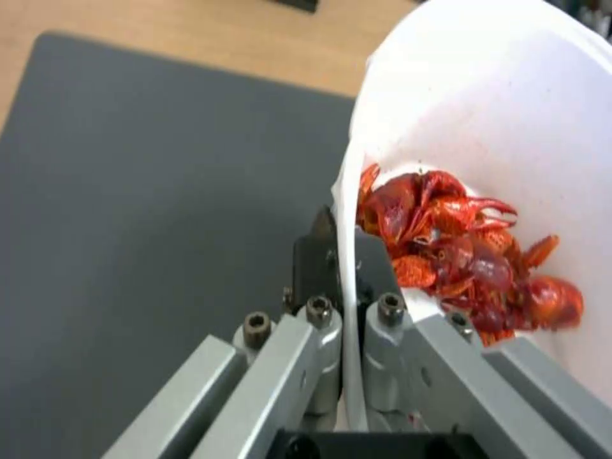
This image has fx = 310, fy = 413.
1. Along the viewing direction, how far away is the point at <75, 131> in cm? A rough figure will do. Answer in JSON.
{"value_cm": 29}
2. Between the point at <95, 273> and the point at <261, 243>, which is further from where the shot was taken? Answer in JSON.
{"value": "point at <261, 243>"}
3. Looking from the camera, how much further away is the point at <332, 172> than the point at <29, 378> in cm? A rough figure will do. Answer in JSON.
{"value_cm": 16}
